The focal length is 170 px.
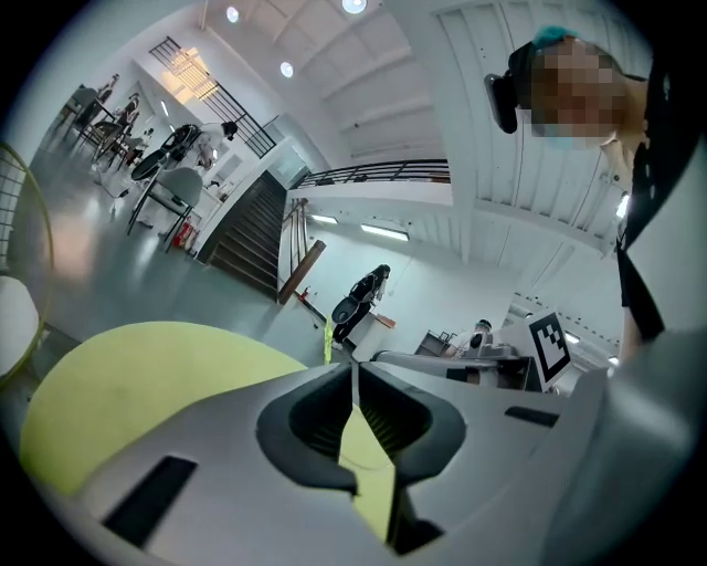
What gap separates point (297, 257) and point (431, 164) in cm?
310.0

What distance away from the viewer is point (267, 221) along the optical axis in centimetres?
342.4

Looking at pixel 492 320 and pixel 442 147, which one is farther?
pixel 442 147

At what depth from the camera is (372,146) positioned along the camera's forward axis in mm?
5202

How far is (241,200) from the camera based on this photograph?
5.667ft

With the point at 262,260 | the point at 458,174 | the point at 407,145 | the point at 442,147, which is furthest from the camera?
the point at 407,145

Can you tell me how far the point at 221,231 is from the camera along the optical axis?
1695 mm

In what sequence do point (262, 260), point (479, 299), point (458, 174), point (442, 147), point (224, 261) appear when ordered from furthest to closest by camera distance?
point (442, 147) → point (262, 260) → point (479, 299) → point (224, 261) → point (458, 174)

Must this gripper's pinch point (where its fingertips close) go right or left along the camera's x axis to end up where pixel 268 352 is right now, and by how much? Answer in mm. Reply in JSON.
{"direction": "left", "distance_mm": 244}

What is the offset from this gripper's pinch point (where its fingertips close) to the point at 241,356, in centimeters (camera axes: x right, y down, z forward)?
(-26.9, 12.3, 21.9)

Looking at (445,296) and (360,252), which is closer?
(445,296)

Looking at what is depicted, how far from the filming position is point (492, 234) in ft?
6.231

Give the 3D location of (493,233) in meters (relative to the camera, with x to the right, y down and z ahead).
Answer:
(1.943, -0.661, 1.867)

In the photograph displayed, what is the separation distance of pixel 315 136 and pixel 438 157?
14.621 feet

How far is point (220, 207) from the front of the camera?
159.3 cm

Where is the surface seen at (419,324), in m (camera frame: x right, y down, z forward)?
(1.078, 0.702, 2.565)

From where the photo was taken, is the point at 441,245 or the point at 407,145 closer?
the point at 441,245

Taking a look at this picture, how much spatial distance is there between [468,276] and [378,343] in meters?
1.859

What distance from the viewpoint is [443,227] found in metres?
2.477

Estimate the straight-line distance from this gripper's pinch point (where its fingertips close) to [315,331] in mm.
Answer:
3079

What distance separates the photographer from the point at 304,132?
15.975 ft

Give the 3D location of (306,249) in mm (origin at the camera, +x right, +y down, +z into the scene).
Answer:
(-835, -580, 2912)

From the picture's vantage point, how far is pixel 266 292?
8.263ft

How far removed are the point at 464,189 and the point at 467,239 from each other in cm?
82.5

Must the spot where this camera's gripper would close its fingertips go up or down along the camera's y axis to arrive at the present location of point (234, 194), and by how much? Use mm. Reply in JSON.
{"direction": "up", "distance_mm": 1111}

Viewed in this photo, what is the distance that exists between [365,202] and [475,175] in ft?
6.125

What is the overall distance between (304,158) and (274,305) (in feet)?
23.399
